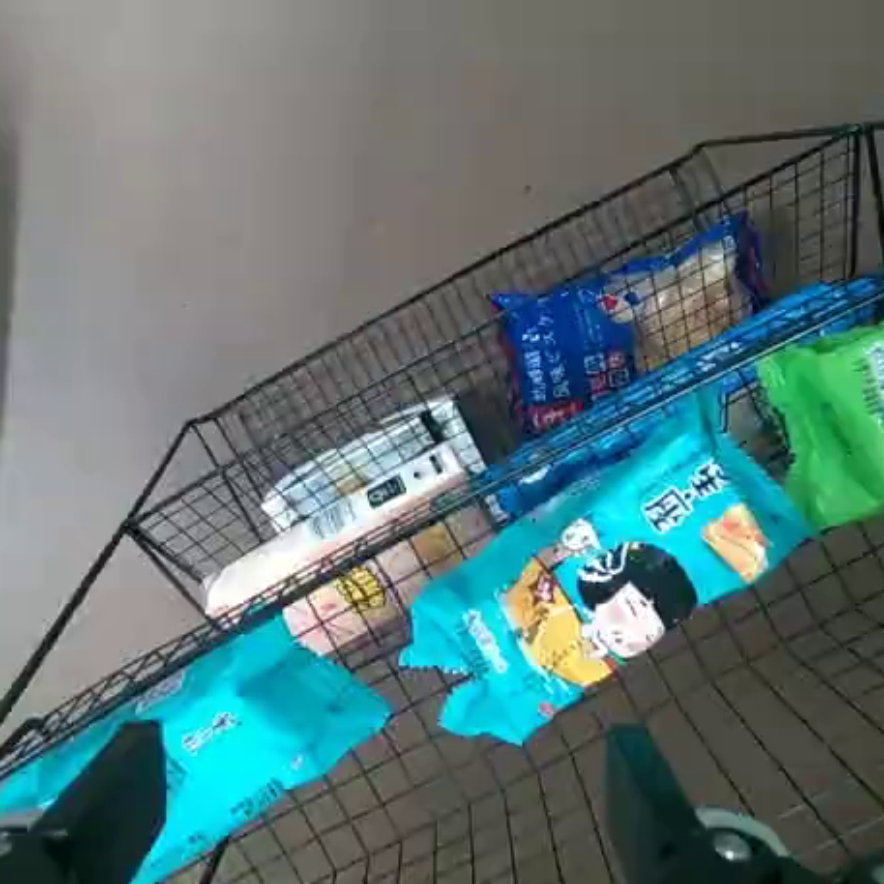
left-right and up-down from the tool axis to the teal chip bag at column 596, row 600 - right 5.3cm and up 1.3cm
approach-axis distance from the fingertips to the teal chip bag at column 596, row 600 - 4.8cm
